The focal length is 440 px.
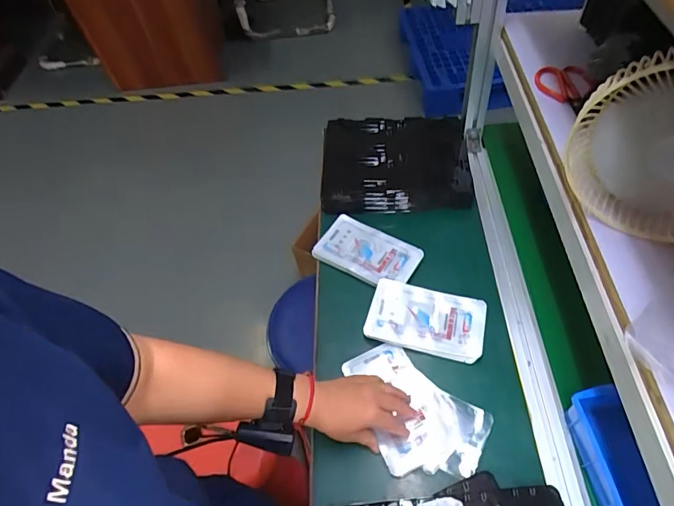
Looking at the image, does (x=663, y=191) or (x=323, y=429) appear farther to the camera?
(x=323, y=429)

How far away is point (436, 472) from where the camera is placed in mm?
550

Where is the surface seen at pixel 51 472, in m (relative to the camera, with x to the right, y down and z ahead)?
(-0.137, 0.106, 0.224)

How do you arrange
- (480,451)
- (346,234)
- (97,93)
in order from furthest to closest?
(97,93)
(346,234)
(480,451)

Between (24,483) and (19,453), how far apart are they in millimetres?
14

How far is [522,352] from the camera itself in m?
0.64

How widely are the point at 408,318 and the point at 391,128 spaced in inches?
16.23

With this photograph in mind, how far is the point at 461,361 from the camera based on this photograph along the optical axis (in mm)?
628

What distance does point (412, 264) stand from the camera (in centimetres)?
72.0

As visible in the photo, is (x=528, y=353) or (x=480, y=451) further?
(x=528, y=353)

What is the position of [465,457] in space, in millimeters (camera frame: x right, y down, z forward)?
(167, 264, 554)

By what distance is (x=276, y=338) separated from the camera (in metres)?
1.19

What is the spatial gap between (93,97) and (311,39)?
1198 mm

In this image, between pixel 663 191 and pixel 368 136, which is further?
pixel 368 136

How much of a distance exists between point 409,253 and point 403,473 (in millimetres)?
333

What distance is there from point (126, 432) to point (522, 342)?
0.55 metres

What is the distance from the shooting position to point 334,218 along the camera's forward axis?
80.8cm

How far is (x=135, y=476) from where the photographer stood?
0.27 m

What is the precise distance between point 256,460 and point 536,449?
535mm

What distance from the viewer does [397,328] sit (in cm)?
65.5

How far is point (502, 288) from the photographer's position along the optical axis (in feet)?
2.29

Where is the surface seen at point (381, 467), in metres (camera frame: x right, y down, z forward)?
(0.059, 0.278, 0.567)

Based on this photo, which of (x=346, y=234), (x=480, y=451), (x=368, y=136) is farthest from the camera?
(x=368, y=136)
